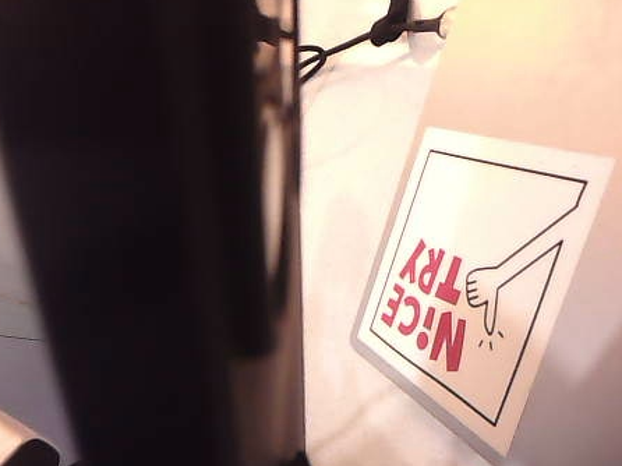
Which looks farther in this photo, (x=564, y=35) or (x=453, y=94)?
(x=453, y=94)

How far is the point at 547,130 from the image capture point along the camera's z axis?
0.196 meters

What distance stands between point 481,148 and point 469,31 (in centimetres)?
5.2

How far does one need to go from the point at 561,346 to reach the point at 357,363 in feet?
0.421

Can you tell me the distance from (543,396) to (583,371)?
1.5cm

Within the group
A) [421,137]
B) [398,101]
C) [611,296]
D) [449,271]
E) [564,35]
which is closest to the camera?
[611,296]

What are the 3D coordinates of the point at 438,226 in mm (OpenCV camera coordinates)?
(47, -2, 232)

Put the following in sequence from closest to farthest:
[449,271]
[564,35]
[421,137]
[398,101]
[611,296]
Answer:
[611,296]
[564,35]
[449,271]
[421,137]
[398,101]

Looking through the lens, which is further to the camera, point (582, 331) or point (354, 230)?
point (354, 230)

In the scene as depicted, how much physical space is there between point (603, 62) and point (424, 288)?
3.75 inches

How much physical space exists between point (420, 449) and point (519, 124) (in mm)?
126

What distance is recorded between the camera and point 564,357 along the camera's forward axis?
6.81 inches

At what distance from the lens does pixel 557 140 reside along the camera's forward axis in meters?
0.191

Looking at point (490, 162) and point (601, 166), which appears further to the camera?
point (490, 162)

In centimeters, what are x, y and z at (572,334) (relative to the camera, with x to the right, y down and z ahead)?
(7.1, 2.8, 17.2)

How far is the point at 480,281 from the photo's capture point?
20.7 cm

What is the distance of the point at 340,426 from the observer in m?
0.290

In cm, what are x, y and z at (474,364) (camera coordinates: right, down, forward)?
(5.2, 4.2, 20.1)

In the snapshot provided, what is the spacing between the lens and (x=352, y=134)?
34.6cm

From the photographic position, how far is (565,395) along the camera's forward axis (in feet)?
0.558

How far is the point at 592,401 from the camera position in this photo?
16.3 cm

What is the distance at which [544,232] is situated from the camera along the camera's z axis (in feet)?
0.617

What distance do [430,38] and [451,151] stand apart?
92 millimetres
